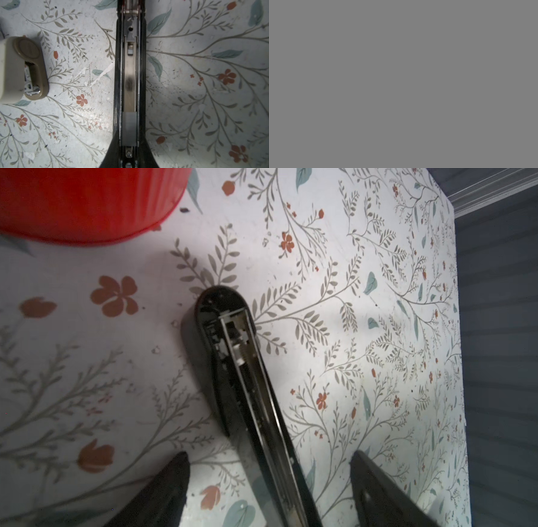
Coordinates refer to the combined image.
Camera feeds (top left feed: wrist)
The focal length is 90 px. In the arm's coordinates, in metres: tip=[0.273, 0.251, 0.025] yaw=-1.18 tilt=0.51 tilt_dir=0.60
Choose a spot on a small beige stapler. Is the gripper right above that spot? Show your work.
Small beige stapler: at (21, 69)
Spot straight below the gripper: (130, 128)
Offset right in the image ≈ -0.111 m
Offset up in the image ≈ 0.062 m
Image right, in the arm's axes = (cos(yaw), sin(yaw)) = (cos(-1.18), sin(-1.18)) = (0.381, -0.925)
Image up, in the arm's axes = (-sin(yaw), cos(yaw)) = (0.925, 0.381)
Move = offset right * image right + offset up * image up = -0.111 * (0.381, -0.925) + 0.062 * (0.925, 0.381) = (0.015, 0.126) m
New position = tip + move = (0.273, 0.251) + (0.015, 0.126) = (0.288, 0.377) m
Length of the move = sqrt(0.015^2 + 0.126^2) = 0.127 m
Lined up (within 0.02 m)? 0.127 >= 0.02, so no
